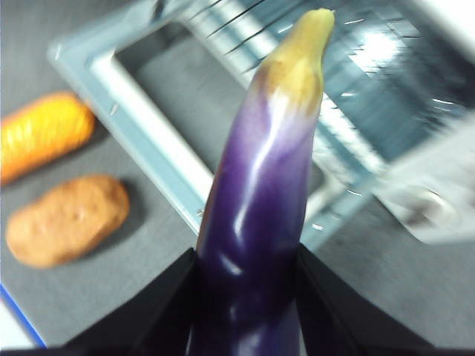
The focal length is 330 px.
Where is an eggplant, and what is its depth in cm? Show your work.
Location: (257, 215)
Edge pixels: (215, 178), (307, 188)
Size in pixels = √((307 − 215)² + (188 − 178)²) = 93 px
Actual size ≈ 2.7 cm
Depth = focal length × actual size ÷ size in pixels = 330 × 2.7 ÷ 93 = 9.6 cm
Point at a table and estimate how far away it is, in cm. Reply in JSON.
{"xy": [112, 289], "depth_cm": 29.4}
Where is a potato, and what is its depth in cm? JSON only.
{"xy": [67, 218], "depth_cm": 25.6}
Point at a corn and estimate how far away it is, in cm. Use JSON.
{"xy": [40, 134], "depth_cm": 29.0}
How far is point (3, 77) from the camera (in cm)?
33.3
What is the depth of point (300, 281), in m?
0.099
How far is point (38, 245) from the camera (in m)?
0.249
